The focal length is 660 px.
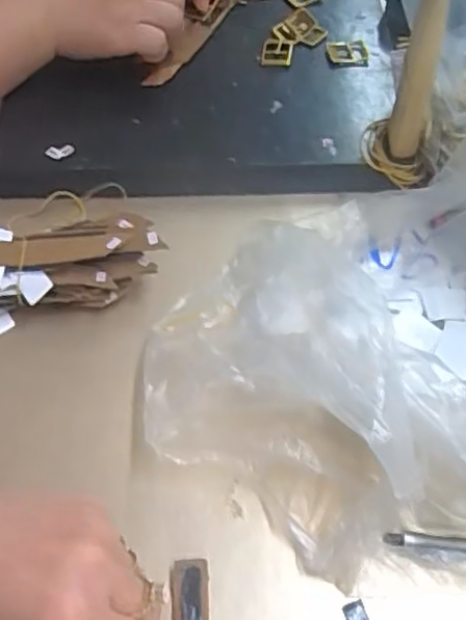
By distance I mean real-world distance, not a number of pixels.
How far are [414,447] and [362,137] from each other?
0.787ft

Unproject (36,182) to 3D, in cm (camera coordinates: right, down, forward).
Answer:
(-13.1, -8.7, 45.4)

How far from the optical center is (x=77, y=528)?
282 mm

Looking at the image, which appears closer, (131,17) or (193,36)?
(131,17)

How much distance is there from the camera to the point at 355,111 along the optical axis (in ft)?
1.55

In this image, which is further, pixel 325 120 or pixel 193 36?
pixel 193 36

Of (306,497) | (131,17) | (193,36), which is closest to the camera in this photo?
(306,497)

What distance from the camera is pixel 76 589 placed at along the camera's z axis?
0.855 feet

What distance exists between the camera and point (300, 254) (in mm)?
368

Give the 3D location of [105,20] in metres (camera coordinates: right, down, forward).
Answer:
(-0.086, -0.198, 0.450)

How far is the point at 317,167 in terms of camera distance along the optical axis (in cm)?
44.9

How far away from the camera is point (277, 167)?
451 millimetres

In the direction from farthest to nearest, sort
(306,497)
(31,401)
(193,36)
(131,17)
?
1. (193,36)
2. (131,17)
3. (31,401)
4. (306,497)

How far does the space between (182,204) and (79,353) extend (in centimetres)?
13.0

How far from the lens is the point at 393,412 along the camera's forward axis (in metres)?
0.30

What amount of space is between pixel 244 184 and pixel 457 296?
15.9cm

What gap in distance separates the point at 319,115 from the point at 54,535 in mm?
330

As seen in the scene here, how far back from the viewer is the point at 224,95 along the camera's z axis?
1.594ft

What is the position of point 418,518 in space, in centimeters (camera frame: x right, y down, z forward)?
(9.6, 10.7, 33.9)

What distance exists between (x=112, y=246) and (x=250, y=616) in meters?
0.21

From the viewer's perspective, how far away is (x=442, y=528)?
33.4 centimetres

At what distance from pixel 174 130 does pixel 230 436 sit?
0.23 m

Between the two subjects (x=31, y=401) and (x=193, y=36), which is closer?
(x=31, y=401)
